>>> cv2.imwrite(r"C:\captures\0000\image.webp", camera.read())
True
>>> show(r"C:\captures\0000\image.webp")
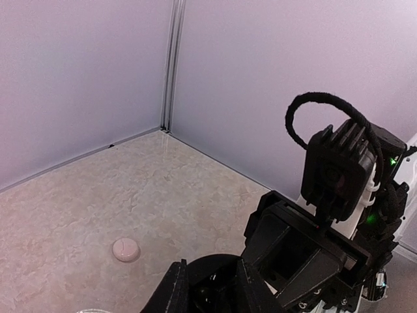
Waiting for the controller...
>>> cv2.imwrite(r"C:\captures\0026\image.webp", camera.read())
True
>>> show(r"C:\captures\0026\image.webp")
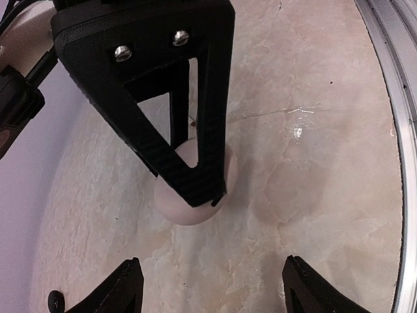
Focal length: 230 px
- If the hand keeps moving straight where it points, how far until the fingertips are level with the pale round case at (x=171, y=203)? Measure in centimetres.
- 2.1 cm
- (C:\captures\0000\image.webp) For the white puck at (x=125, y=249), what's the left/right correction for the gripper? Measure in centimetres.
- left 15.4 cm
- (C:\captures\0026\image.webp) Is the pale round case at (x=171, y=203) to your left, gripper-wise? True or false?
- true
